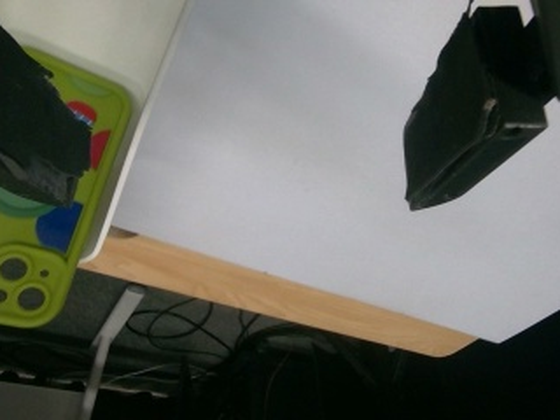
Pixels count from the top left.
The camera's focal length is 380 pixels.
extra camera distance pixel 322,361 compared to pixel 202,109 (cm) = 129.5
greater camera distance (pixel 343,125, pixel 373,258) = pixel 373,258
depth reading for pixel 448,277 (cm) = 42.8
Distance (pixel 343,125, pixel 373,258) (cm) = 16.7
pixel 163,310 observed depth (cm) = 153.4
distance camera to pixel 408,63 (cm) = 25.6
